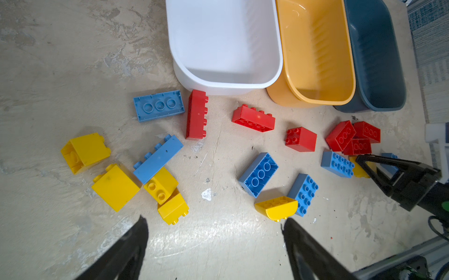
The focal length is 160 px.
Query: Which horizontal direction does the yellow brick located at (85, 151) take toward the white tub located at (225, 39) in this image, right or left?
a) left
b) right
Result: b
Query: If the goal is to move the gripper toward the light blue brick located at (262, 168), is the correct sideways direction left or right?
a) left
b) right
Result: b
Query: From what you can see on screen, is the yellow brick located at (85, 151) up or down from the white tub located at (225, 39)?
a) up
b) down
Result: b
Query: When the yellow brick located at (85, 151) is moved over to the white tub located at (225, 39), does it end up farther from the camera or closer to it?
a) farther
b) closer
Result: a
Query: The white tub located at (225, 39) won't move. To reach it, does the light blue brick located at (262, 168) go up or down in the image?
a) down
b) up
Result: b
